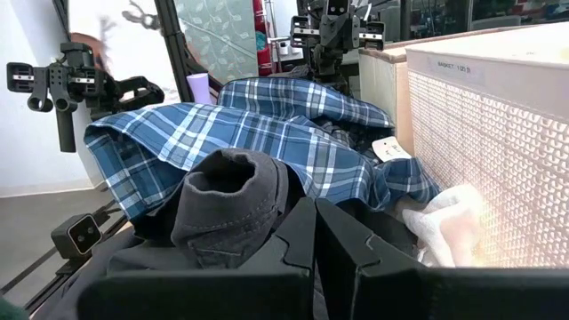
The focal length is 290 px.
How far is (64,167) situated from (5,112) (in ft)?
2.00

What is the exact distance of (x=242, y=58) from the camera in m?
2.30

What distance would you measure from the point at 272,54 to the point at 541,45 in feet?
7.63

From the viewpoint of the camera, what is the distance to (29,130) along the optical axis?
2.47 metres

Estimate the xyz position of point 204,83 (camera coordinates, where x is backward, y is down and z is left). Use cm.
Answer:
(-68.1, -18.4, 20.2)

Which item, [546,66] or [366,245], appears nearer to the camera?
[366,245]

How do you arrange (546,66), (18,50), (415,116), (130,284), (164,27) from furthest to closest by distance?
(18,50)
(164,27)
(415,116)
(546,66)
(130,284)

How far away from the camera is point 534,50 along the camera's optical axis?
32.3 cm

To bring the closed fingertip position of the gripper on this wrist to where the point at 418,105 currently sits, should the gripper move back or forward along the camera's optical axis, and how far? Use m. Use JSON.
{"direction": "forward", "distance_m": 0.195}

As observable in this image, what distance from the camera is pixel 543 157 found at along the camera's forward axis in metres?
0.14

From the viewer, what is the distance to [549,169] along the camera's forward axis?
0.454ft

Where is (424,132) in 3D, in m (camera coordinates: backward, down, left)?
(-0.303, -0.029, -0.140)

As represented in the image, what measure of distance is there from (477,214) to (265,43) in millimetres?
2424

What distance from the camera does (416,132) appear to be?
12.94 inches

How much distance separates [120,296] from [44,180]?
346.6 centimetres

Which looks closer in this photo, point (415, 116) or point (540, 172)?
point (540, 172)

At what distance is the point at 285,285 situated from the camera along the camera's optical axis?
3.4cm

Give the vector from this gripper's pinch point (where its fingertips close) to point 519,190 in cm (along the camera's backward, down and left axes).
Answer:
(-5.5, -0.1, -12.1)

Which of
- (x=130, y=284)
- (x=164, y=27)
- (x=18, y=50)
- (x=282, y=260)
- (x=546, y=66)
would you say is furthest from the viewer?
(x=18, y=50)

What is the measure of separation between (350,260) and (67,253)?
46.5 centimetres

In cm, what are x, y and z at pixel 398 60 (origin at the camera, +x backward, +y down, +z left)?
(-34.9, -12.2, -13.1)

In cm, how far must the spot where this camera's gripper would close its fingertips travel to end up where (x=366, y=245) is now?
4.2

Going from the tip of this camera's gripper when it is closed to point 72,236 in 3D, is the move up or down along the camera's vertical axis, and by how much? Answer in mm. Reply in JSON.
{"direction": "down", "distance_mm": 82}

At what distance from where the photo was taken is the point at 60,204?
99.13 inches

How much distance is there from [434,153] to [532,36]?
18.9 cm

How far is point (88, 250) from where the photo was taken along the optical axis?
40.2 cm

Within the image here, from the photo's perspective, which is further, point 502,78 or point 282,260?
point 502,78
